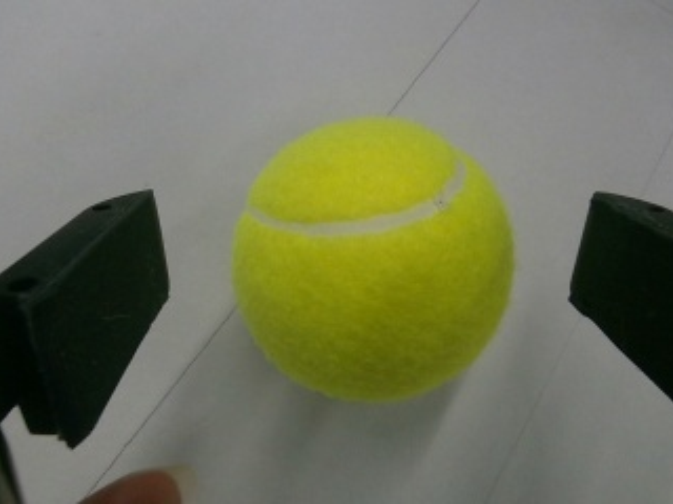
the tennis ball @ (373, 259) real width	6 cm
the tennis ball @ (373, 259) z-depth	8 cm
